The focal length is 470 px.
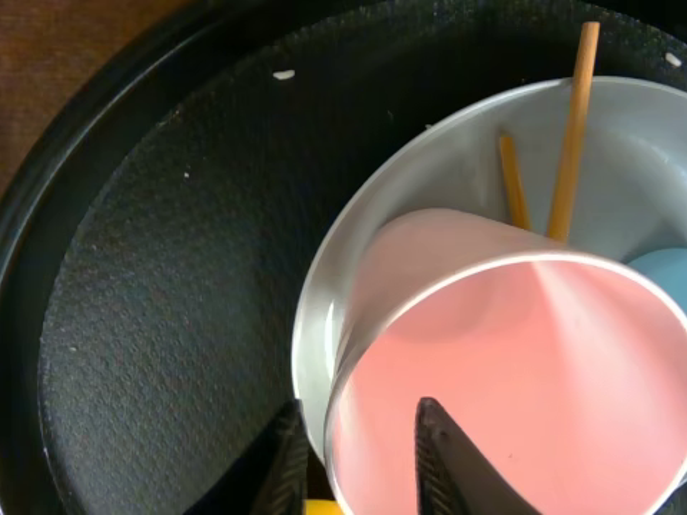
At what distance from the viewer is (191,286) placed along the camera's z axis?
16.9cm

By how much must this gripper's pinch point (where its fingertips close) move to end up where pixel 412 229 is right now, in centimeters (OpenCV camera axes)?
(1.8, -4.2, 4.6)

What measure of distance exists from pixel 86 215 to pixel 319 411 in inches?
4.11

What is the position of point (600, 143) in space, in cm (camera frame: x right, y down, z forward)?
(9.0, -4.0, 15.7)

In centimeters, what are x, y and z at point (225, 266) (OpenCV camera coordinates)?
(-4.2, 0.3, 16.7)

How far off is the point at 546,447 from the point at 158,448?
5.89 inches

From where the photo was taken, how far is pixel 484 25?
14.4cm

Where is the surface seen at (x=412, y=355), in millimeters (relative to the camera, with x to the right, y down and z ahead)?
(25, 35, 164)

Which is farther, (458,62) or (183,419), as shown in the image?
(183,419)

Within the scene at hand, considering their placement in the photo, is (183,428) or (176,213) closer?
(176,213)

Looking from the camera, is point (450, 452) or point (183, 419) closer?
point (450, 452)

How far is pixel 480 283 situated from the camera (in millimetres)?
163

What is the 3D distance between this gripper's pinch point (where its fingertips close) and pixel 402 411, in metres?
0.050

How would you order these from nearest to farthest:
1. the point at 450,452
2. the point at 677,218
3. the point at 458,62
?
the point at 450,452, the point at 458,62, the point at 677,218

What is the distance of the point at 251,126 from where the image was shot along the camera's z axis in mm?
152

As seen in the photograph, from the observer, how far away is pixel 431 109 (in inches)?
6.03

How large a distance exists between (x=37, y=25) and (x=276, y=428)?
142 millimetres

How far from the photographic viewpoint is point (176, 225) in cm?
16.1

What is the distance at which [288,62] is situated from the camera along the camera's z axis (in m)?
0.145

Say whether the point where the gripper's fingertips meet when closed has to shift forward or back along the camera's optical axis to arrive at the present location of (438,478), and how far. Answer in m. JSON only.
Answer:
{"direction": "back", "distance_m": 0.026}

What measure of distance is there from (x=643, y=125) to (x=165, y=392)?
0.651 feet

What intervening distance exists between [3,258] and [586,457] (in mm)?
171

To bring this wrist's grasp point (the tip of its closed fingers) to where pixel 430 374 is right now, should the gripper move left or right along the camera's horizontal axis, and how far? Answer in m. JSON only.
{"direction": "right", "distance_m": 0.026}

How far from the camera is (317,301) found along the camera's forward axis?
15.7 cm

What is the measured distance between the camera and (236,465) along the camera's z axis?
0.220ft

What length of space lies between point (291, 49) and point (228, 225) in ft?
0.200

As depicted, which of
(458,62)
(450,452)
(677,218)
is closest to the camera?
(450,452)
